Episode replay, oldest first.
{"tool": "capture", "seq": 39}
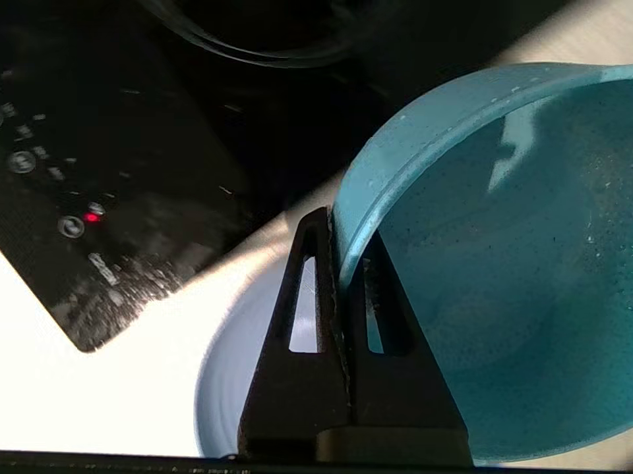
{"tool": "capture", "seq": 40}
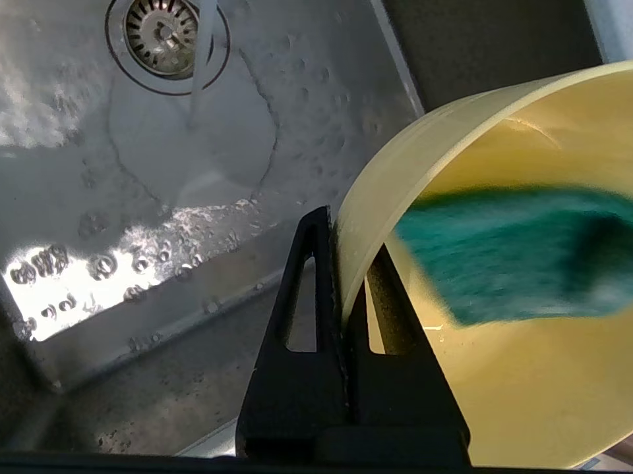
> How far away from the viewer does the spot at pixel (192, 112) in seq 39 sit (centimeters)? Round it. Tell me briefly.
Maybe 25 centimetres.
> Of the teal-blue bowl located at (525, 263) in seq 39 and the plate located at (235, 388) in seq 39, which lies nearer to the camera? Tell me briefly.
The teal-blue bowl, it seems.
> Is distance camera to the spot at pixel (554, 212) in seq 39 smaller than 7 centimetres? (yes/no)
No.
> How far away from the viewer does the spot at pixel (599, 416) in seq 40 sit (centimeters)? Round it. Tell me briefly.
Close to 14 centimetres.
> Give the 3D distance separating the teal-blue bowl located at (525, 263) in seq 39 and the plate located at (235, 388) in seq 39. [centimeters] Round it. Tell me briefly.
About 19 centimetres apart.
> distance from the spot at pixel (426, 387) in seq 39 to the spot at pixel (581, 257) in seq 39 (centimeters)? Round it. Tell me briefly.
Estimated: 11 centimetres.
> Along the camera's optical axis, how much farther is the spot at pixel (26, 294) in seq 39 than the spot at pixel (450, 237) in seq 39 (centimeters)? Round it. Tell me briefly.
Roughly 9 centimetres farther from the camera.
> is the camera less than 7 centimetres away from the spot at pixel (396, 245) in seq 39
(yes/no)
No.
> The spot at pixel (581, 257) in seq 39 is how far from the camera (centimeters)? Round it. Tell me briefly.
Estimated at 15 centimetres.
